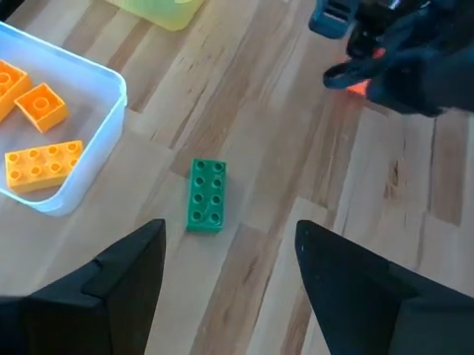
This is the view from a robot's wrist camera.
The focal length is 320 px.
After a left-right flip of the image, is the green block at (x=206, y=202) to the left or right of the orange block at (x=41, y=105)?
Left.
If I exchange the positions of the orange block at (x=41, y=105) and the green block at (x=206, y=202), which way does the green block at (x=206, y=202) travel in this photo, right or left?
Left.
